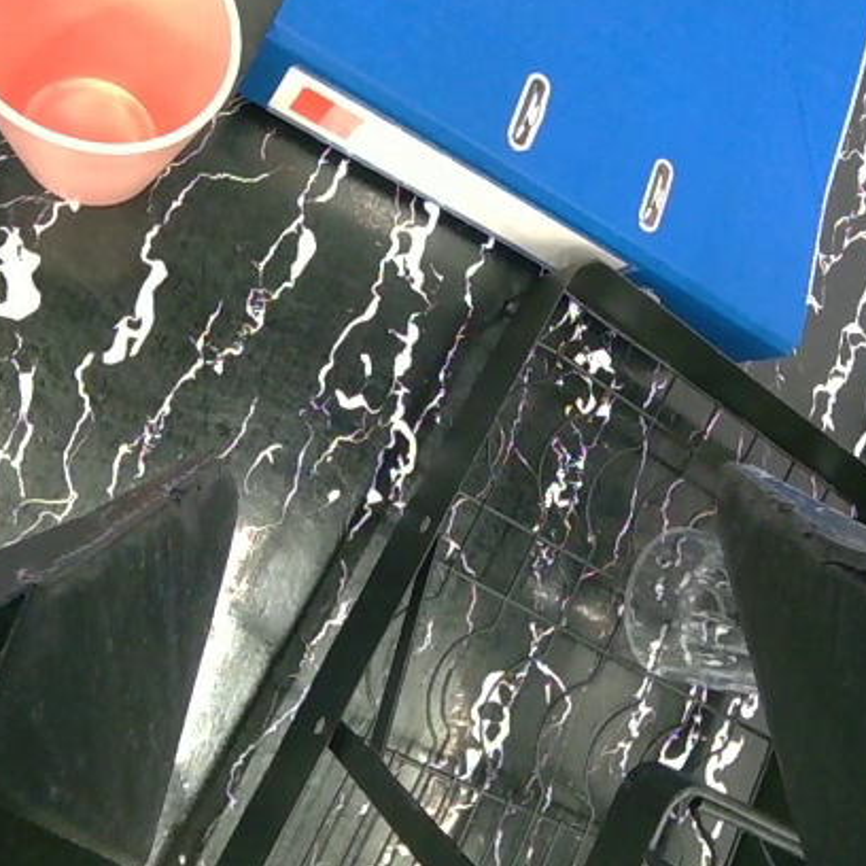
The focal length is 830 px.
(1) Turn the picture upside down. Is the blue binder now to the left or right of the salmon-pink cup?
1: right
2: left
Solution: 2
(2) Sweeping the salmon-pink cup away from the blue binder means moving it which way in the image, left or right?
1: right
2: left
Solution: 2
